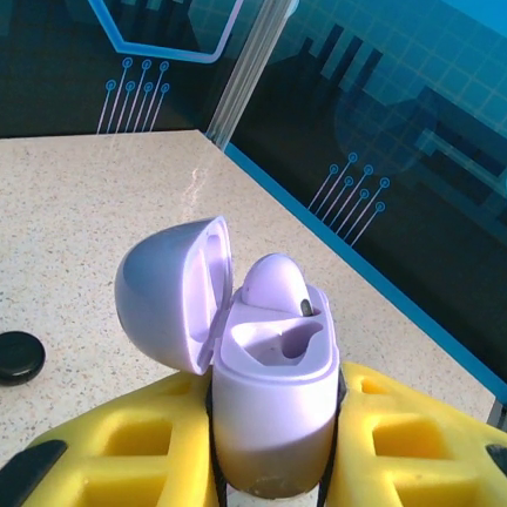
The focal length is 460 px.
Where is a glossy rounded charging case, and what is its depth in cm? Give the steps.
Pixel: (265, 336)
Edges: (167, 229), (326, 461)
Apparent size = sqrt((326 - 167)**2 + (461 - 229)**2) = 281 px
Real size ~ 4.6 cm
Depth = focal length * real size / apparent size = 460 * 4.6 / 281 = 7.5 cm
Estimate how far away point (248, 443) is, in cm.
6.5
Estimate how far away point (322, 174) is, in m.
0.855
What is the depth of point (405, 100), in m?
0.739
